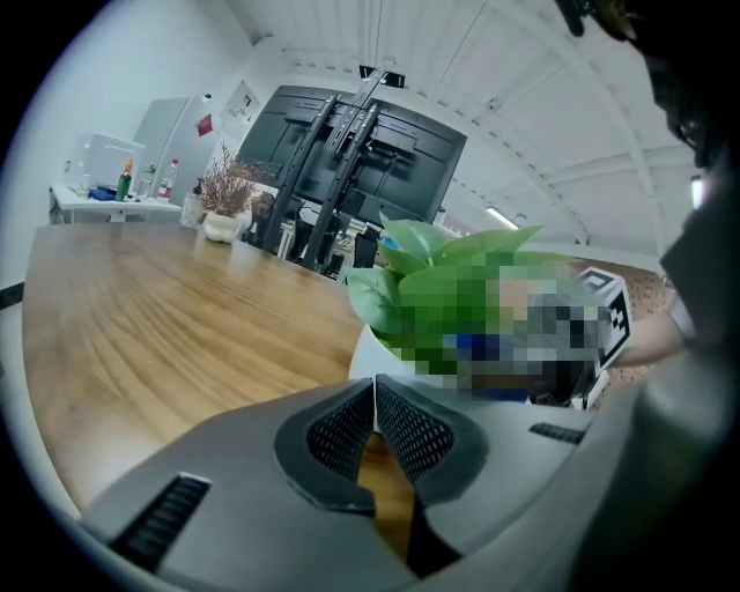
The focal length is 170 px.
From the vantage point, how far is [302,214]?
157.1cm

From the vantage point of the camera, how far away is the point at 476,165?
2.315 metres

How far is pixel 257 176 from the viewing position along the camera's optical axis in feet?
1.304

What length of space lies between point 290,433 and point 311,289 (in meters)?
0.369

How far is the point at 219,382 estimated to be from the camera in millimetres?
107

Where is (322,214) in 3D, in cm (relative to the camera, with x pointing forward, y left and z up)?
(66.3, 20.2, 32.4)

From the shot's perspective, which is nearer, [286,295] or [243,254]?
[286,295]

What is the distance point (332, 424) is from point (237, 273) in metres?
0.361

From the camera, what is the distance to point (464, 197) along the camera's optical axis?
11.042 feet

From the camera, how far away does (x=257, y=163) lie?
713 millimetres

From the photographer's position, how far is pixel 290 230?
180.3 cm

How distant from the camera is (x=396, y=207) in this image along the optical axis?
29.45 inches

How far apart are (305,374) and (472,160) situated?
11.624ft

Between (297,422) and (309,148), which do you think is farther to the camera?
(309,148)

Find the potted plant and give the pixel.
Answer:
[451,290]

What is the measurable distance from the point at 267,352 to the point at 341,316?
0.177 metres

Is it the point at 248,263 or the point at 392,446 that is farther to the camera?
the point at 248,263

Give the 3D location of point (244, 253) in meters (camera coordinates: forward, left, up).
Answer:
(0.428, 0.362, 0.114)
